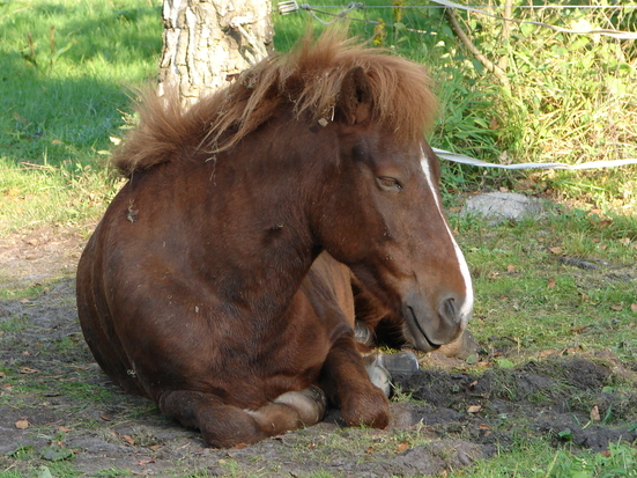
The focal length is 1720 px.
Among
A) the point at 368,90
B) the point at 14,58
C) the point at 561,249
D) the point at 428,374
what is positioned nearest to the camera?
the point at 368,90

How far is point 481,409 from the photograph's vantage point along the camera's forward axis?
24.6 feet

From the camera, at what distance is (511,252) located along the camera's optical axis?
507 inches

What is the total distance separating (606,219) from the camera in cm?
1399

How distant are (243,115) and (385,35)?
33.9ft

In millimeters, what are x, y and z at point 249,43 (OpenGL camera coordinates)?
(-521, 1468, -12954)

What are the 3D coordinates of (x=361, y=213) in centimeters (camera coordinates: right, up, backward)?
(17, 10, -673)

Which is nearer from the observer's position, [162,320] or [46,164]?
[162,320]

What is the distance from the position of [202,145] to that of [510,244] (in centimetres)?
622

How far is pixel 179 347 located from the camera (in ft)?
23.6

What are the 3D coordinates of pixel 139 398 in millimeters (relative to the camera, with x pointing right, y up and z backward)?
(-865, -770, -8306)

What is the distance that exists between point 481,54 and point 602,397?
9.21 m

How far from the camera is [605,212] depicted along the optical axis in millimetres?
13988

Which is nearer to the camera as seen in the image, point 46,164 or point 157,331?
point 157,331

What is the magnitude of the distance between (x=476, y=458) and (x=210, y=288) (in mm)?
1531

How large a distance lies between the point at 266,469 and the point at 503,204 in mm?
8846

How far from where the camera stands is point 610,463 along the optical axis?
5.72 meters

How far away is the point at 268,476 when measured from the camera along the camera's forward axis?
6.15 m

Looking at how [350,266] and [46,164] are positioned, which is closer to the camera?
[350,266]

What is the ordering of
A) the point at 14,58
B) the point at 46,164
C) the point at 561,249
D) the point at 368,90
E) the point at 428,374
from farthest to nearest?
the point at 14,58, the point at 46,164, the point at 561,249, the point at 428,374, the point at 368,90

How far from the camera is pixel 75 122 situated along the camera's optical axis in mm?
19580

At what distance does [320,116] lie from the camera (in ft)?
22.5

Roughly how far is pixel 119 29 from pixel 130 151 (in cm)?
1799
